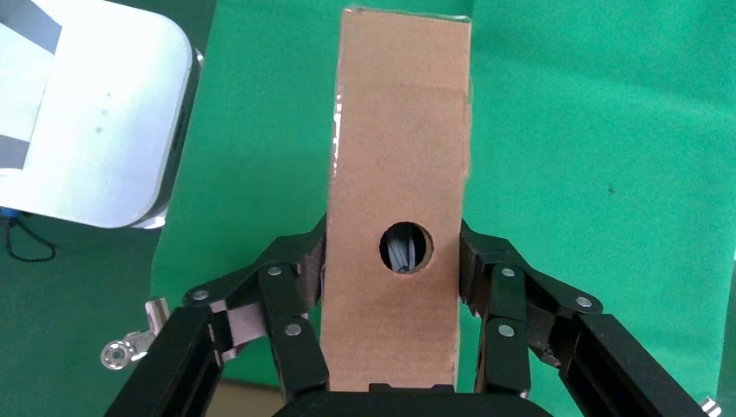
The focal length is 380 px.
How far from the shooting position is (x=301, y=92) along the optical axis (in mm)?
387

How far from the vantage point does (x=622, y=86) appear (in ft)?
1.247

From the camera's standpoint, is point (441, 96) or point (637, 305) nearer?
point (441, 96)

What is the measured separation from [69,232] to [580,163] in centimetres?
123.9

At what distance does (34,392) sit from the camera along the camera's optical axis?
3.339 feet

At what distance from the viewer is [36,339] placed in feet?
3.357

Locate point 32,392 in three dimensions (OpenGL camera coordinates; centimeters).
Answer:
(-91.5, -48.6, -101.8)

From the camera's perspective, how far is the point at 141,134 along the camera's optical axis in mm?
744

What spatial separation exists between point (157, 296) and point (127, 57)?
609 mm

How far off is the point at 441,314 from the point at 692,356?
0.376 meters

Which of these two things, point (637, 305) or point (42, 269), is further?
point (42, 269)

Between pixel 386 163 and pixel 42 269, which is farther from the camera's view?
pixel 42 269

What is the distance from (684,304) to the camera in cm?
36.7

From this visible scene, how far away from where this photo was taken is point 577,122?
379 millimetres

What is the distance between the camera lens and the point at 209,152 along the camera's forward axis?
387mm

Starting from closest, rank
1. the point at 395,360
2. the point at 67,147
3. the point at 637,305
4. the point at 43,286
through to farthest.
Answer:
the point at 395,360 → the point at 637,305 → the point at 67,147 → the point at 43,286

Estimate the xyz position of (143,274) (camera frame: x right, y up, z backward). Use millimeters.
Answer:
(-621, -170, -1029)

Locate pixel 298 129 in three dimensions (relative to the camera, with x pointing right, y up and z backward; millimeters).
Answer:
(-74, 85, -385)

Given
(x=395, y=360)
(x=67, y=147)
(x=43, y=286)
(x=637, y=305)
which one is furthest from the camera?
(x=43, y=286)

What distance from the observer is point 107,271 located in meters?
1.029

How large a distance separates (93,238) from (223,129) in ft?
2.976

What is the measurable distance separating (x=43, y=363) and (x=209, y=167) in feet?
3.494

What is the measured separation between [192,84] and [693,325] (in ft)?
2.922
